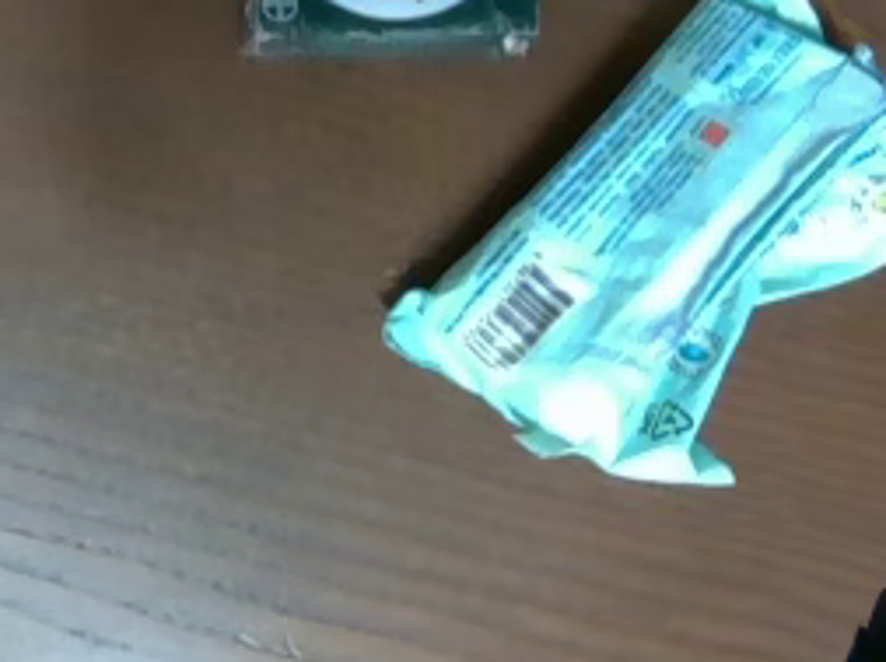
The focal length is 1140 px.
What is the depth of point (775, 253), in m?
0.241
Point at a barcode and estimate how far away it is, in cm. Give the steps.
Position in the image: (541, 302)
Edge pixels: (483, 359), (553, 280)
Size in the image = √((553 - 483)² + (359 - 280)²) = 106 px
Actual size ≈ 2.3 cm
Depth = focal length × actual size / size in the image = 1140 × 2.3 / 106 = 24.7 cm
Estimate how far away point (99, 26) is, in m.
0.255
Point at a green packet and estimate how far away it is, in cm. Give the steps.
Position in the image: (758, 176)
Edge pixels: (520, 435), (877, 78)
Size in the image = √((877 - 520)² + (435 - 78)²) = 505 px
Actual size ≈ 10.7 cm
Depth = focal length × actual size / size in the image = 1140 × 10.7 / 505 = 24.2 cm
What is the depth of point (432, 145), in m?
0.266
